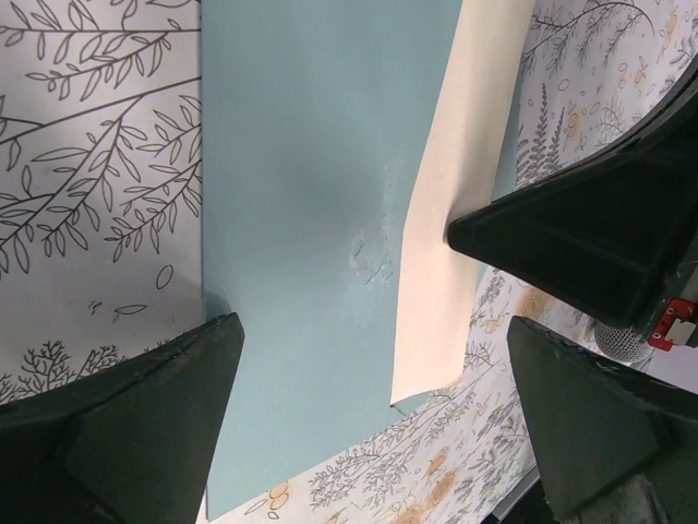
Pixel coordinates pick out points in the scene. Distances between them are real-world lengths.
<question>Next, the distance between the spot at pixel 557,96 and the spot at pixel 335,237. No need to be exact. Tell me briefly.</question>
<answer>Straight line: 15 centimetres.</answer>
<question>Need depth of the spot at pixel 335,237 from the camera. No need to be exact. Tell me briefly.</question>
<answer>Roughly 17 centimetres.</answer>
<question>Check which of the spot at pixel 235,171 and the spot at pixel 664,37 is farther from the camera. Answer in a sentence.</question>
<answer>It's the spot at pixel 664,37.</answer>
<question>Let me check the distance from the spot at pixel 235,171 to the spot at pixel 664,37. No need to be exact. Answer in a sentence.</question>
<answer>That's roughly 30 centimetres.</answer>
<question>Is the spot at pixel 498,71 nearer the camera than the spot at pixel 9,412 is? True or false?</question>
<answer>false</answer>
